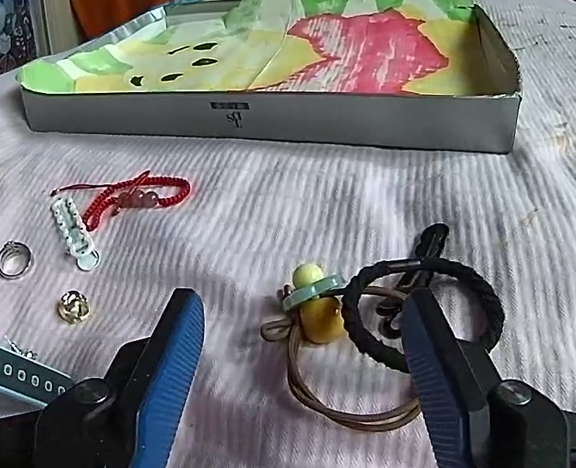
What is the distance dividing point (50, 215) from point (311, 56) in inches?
10.21

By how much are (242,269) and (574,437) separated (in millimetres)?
149

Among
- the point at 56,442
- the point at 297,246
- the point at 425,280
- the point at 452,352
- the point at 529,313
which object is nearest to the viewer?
the point at 56,442

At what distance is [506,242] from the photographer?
0.586ft

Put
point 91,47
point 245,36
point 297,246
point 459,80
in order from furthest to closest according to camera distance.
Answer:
point 245,36 > point 91,47 > point 459,80 > point 297,246

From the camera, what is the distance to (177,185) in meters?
0.246

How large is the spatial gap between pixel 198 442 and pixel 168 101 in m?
0.197

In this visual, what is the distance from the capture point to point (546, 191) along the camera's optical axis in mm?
199

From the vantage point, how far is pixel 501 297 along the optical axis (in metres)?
0.163

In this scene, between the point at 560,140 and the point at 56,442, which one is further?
the point at 560,140

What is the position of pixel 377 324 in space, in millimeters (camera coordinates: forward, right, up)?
(165, 32, -32)

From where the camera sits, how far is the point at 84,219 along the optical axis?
237 mm

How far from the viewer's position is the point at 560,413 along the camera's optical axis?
0.229ft

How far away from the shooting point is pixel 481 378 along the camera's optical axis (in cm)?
8.5

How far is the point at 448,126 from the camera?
0.240 metres

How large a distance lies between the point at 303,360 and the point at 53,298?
12.5cm

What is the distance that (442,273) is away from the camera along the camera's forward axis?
17.4 centimetres

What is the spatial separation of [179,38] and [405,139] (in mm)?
316

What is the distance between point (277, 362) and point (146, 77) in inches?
12.10

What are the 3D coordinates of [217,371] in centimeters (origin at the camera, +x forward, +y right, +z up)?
(16.7, -2.5, -5.0)

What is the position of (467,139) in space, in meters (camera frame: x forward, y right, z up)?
(0.243, 0.098, 0.050)

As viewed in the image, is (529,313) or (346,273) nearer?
(529,313)
